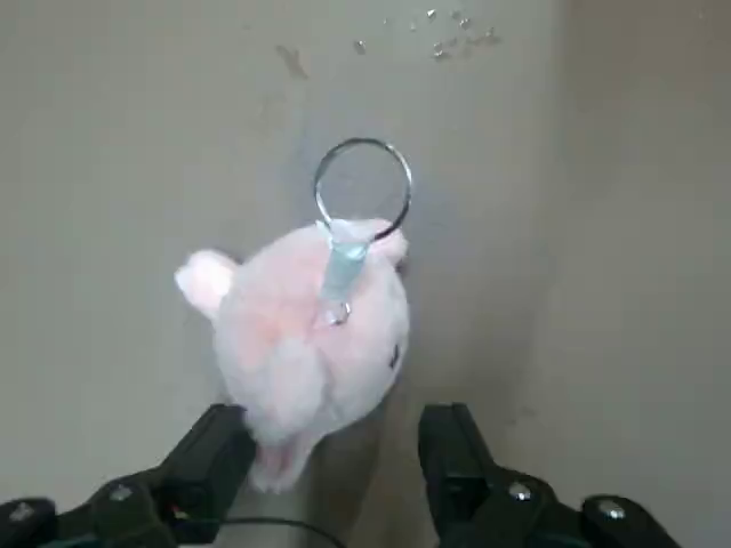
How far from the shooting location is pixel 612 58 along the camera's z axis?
23.4 cm

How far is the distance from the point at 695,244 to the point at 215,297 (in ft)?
0.764

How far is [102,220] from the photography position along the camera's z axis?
211 mm

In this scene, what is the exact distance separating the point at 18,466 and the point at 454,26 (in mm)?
298

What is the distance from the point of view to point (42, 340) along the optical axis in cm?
20.3

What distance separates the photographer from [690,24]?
239mm

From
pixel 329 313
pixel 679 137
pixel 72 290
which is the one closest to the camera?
pixel 329 313

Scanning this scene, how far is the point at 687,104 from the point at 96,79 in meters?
0.306

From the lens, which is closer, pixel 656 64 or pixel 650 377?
pixel 650 377

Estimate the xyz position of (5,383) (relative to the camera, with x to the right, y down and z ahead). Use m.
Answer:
(-0.166, 0.048, 0.200)

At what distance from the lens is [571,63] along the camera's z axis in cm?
23.3

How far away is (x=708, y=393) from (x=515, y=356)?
96 millimetres

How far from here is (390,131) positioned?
22.3 cm

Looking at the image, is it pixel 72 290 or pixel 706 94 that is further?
pixel 706 94

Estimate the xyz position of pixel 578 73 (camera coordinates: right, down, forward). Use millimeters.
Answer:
(111, -109, 232)

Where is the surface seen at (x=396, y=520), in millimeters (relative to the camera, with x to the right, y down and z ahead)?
(13, 109, 199)

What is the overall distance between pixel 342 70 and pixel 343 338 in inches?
6.20

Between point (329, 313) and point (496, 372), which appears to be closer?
point (329, 313)

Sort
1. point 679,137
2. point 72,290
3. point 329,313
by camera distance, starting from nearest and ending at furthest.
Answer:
point 329,313, point 72,290, point 679,137

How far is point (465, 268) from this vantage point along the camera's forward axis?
0.216 metres

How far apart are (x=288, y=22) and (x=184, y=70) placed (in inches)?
2.33

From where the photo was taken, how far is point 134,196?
0.213 metres

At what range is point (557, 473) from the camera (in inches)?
8.07
